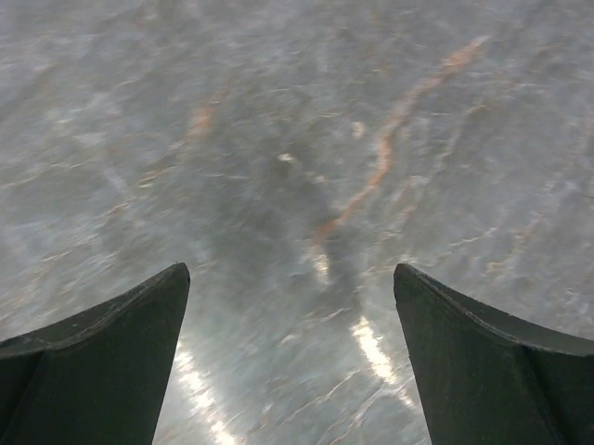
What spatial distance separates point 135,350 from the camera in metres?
0.101

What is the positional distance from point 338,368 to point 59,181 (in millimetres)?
200

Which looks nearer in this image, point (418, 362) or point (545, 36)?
point (418, 362)

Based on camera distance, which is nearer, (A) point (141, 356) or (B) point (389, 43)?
(A) point (141, 356)

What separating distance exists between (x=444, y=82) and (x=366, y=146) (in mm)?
64

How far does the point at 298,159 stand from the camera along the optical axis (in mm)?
220

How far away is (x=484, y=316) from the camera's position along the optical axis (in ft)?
0.298

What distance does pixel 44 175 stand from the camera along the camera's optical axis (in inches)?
8.43

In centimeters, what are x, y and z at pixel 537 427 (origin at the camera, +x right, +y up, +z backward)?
(4.4, -3.7, -6.6)

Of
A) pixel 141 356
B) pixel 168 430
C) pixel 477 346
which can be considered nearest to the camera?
pixel 477 346

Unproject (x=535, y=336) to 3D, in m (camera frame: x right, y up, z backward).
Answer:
(0.051, -0.024, -0.076)

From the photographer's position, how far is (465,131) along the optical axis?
22.4 cm

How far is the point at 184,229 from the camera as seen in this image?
216mm

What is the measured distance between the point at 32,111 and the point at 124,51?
66 millimetres

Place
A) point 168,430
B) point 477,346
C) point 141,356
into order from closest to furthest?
1. point 477,346
2. point 141,356
3. point 168,430

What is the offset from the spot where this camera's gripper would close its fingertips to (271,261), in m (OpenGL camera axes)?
(-0.012, -0.002, -0.068)

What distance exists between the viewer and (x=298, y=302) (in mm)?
217

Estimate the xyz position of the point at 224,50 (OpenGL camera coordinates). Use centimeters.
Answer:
(-4.4, 10.6, -22.1)

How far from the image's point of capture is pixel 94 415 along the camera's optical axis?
0.080 metres

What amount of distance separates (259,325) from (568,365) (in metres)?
0.176

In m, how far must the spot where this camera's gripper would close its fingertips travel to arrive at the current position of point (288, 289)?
0.071

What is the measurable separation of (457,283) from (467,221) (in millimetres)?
39

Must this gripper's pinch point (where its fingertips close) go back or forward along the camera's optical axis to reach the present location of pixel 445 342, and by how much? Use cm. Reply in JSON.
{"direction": "back", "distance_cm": 4.8}

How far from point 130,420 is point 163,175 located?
0.487ft

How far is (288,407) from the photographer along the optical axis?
0.215 metres

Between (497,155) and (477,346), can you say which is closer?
(477,346)

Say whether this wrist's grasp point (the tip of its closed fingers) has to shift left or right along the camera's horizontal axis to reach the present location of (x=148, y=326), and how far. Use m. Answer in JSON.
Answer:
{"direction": "left", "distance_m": 0.043}
